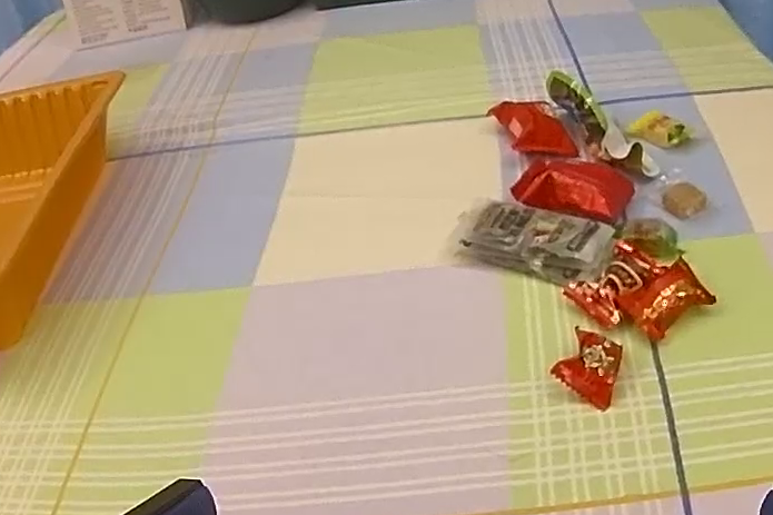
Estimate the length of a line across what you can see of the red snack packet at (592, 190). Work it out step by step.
Actual size ≈ 6.5 cm
Edge pixels: (522, 175), (630, 199)
Apparent size = √((630 - 522)² + (199 - 175)²) = 111 px
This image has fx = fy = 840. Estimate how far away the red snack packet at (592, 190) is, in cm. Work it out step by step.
Depth = focal length · actual size / apparent size = 840 · 6.5 / 111 = 49.2 cm
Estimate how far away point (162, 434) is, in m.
0.385
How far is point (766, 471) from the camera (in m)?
0.340
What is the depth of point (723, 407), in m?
0.371
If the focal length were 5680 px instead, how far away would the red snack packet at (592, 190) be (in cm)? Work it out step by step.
Depth = focal length · actual size / apparent size = 5680 · 6.5 / 111 = 332.6 cm
